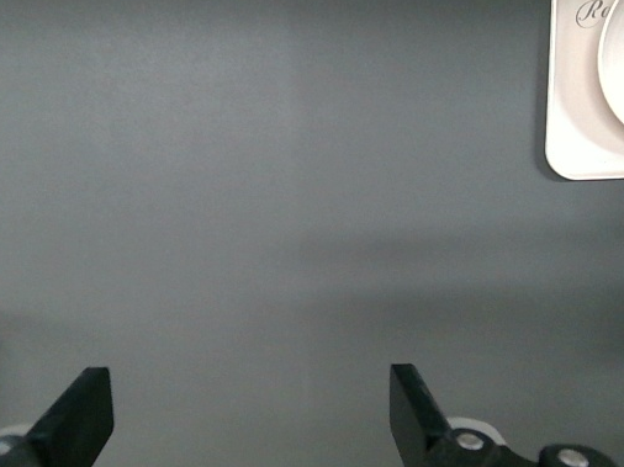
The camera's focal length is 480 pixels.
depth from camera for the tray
Judging by eye, the tray is 51.4 cm from the camera.
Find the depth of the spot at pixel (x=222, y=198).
The estimated depth of the spot at pixel (x=222, y=198) from the camera is 51.9 cm.
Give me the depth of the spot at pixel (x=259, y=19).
The spot at pixel (x=259, y=19) has a depth from the camera of 48.5 cm.
